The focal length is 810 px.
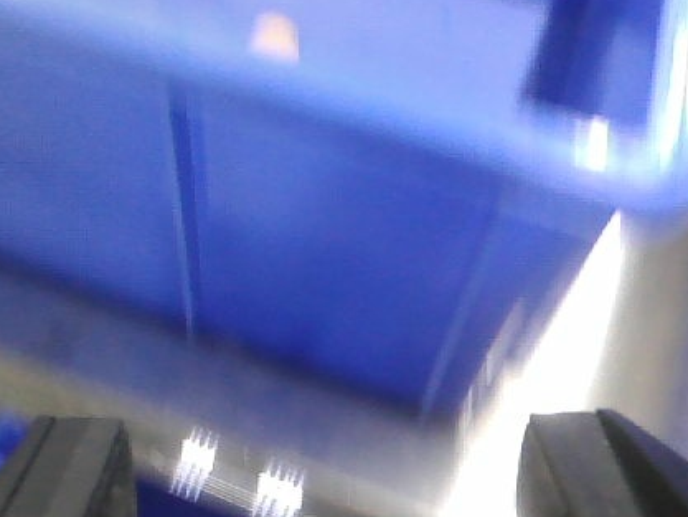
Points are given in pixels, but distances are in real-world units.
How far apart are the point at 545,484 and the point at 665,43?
0.180 metres

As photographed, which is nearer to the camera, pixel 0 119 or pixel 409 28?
pixel 0 119

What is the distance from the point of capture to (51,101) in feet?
0.885

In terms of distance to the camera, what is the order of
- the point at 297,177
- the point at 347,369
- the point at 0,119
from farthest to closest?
the point at 347,369 → the point at 0,119 → the point at 297,177

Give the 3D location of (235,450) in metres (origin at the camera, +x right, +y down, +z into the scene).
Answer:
(-0.041, 0.073, 0.311)

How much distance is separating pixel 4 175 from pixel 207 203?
88mm

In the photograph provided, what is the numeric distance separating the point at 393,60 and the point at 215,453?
25.7 cm

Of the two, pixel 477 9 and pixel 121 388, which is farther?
pixel 477 9

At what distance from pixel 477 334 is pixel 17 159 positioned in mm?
179

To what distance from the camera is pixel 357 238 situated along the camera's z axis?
0.268 meters

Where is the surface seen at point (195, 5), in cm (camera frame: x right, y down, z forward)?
(-8.8, -15.0, 48.6)

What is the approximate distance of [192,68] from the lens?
0.231 metres

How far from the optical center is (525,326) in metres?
0.271

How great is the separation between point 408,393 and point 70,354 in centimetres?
13.4

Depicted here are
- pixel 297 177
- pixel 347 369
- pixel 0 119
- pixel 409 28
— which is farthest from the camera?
pixel 409 28

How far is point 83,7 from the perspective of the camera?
0.233 meters

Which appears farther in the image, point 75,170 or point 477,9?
point 477,9

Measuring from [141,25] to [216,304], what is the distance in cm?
12.8

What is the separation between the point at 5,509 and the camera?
9.2cm

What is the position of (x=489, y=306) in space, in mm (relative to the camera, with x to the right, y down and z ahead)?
(48, 16, 270)

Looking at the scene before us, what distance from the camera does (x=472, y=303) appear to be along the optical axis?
0.889 feet

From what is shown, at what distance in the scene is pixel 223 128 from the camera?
24.9cm

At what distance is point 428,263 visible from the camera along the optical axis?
26.5 centimetres
